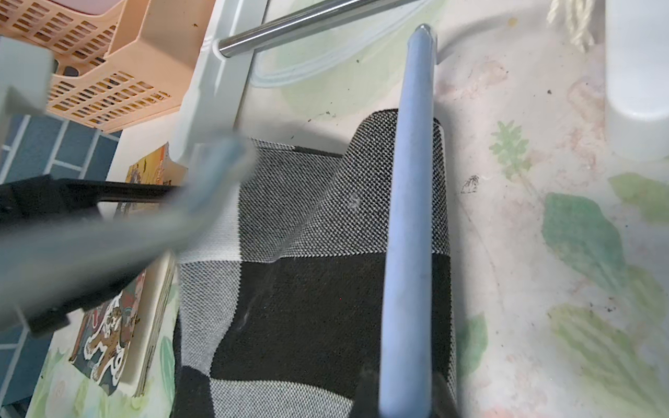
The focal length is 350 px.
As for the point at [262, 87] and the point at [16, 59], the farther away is the point at [262, 87].
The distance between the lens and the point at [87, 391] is 449 millimetres.
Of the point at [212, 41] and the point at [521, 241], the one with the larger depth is the point at [212, 41].
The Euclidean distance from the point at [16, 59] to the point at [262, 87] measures 208 millimetres.
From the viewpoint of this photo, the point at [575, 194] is 163 millimetres away.
